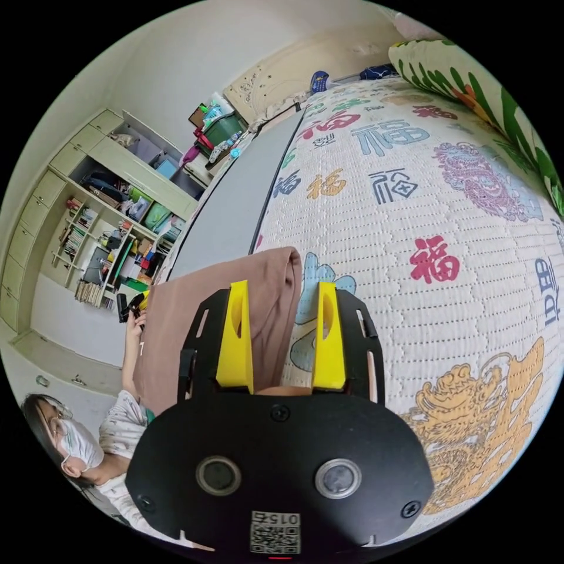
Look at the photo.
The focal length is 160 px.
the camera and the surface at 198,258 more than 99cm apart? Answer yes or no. no
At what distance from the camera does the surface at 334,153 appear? approximately 30.3cm
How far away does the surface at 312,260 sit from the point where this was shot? approximately 23.3cm
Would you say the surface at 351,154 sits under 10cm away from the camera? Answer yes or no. no
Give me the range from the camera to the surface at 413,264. approximately 14.5cm
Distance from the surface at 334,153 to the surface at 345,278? approximately 32.5cm
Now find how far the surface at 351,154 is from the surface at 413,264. approximately 28.5cm
